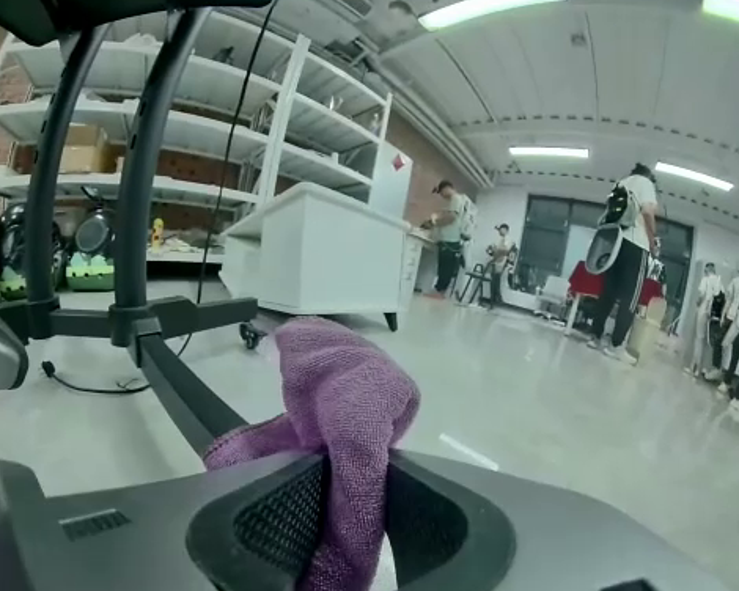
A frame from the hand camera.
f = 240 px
Q: Give me the range from the camera to pixel (291, 480). (in m)
A: 0.06 meters from the camera.
Q: Looking at this photo, what's the depth of pixel (522, 280), in m?
A: Pixel (522, 280) sits about 4.89 meters away.
Q: I'd like to know how much farther pixel (316, 181) is than pixel (536, 407) from where the camera is. (in m)
A: Pixel (316, 181) is farther by 1.93 meters.
